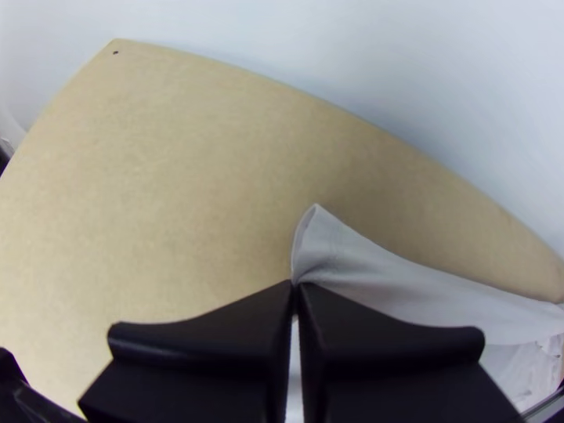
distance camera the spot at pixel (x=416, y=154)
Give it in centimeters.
28.4
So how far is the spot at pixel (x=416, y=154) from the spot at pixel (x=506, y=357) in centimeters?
29.1
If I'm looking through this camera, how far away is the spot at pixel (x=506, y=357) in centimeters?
21.3
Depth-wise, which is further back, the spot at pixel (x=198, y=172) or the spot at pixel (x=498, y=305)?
spot at pixel (x=498, y=305)
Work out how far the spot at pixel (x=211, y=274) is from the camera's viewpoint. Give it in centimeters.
17.1
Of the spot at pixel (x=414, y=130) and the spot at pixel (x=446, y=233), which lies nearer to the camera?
spot at pixel (x=446, y=233)
